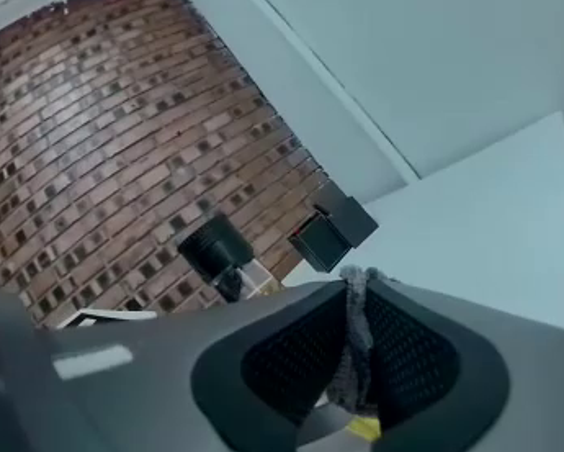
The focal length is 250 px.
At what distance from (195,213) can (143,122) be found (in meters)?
0.386

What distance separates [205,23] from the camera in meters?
0.932

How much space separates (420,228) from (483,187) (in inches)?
5.06

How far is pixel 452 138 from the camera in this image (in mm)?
443

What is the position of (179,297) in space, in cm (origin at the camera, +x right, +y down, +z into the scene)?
(-33.2, 23.1, 83.0)

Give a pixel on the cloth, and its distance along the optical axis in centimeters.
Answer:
(353,348), 10.9 centimeters

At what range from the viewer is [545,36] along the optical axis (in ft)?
0.517

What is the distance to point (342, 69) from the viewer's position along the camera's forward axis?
0.562m

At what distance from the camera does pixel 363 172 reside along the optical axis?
2.599ft

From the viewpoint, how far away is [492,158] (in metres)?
0.329

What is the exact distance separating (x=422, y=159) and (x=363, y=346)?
0.605 meters

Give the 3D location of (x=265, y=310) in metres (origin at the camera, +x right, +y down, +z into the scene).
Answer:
(-0.006, 0.029, 0.090)

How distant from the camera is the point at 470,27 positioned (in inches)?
9.74

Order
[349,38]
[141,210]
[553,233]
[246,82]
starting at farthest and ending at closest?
[246,82], [141,210], [349,38], [553,233]

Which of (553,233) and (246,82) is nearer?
(553,233)

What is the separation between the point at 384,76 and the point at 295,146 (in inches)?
21.28

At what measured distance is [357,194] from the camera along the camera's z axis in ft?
3.009

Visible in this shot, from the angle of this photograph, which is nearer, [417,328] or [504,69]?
[417,328]
